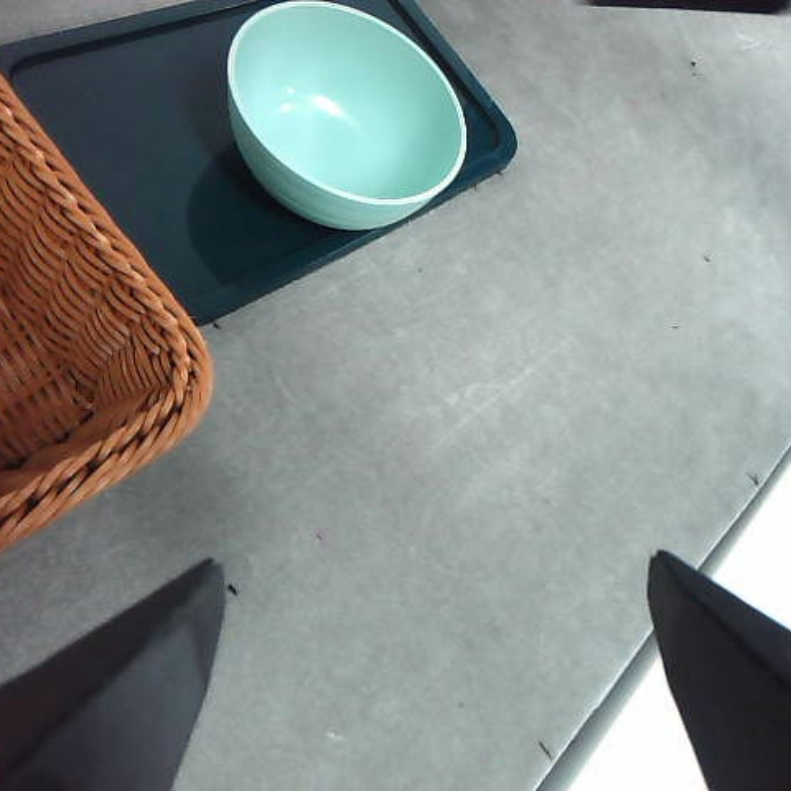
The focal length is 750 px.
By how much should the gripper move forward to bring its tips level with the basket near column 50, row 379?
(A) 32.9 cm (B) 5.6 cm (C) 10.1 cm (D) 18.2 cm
(D)
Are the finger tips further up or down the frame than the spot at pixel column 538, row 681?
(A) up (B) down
(A)
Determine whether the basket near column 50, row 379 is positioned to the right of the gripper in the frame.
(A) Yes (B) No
(B)
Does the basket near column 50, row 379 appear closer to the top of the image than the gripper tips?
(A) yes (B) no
(A)
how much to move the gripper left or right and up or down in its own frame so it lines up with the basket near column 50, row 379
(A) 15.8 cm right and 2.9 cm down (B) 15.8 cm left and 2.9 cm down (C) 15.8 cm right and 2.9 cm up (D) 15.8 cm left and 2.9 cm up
(B)
